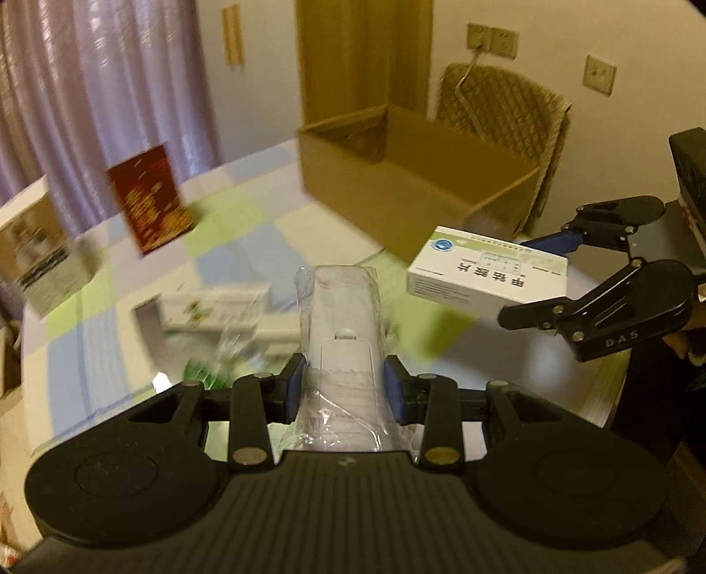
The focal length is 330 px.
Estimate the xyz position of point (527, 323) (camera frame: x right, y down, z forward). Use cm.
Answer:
(11.8, 2.8, 19.1)

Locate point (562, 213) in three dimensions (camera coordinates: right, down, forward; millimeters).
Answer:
(662, -209, 836)

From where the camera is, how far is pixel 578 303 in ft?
0.521

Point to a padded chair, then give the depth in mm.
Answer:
(508, 111), 756 mm

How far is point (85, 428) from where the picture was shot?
275mm

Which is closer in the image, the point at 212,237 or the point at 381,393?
the point at 381,393

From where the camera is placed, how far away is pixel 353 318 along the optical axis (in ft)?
0.582

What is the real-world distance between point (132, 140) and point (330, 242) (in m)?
1.289

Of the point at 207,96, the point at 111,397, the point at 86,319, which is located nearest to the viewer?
the point at 111,397

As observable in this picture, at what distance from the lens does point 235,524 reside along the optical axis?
1.58 inches

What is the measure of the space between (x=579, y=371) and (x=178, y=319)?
481 mm

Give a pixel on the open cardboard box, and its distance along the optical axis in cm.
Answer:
(397, 194), 39.5 cm

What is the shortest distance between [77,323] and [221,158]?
4.411 feet

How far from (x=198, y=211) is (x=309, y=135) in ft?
0.847

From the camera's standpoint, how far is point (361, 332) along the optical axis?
0.169 metres

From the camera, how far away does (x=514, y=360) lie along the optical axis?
1.124 feet

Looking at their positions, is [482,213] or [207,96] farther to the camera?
[207,96]

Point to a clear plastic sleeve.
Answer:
(340, 318)

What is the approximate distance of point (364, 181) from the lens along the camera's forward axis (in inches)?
17.12

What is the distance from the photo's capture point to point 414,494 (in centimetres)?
4.9
